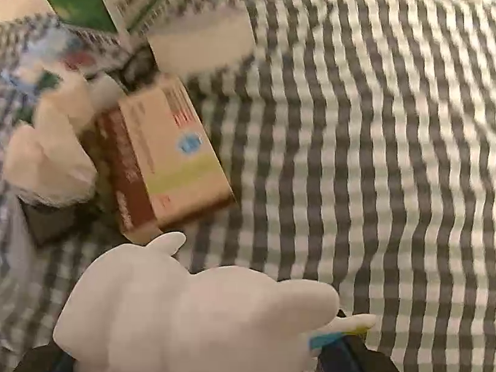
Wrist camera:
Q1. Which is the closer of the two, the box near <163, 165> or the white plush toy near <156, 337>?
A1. The white plush toy.

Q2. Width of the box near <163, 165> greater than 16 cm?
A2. Nope.

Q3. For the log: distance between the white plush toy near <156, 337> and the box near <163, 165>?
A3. 16.8 cm.

